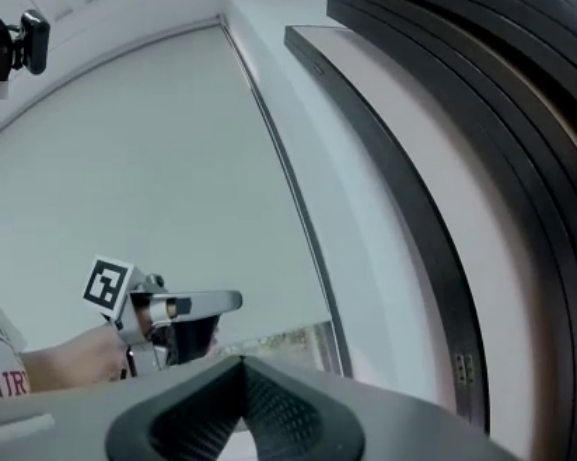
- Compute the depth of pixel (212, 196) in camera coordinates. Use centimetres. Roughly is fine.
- 61 centimetres
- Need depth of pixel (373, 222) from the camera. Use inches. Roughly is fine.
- 16 inches
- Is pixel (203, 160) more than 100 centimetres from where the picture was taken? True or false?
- false
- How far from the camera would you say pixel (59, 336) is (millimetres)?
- 389 millimetres
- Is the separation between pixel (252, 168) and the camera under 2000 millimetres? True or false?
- true
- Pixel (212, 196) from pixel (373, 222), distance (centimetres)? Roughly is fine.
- 45 centimetres
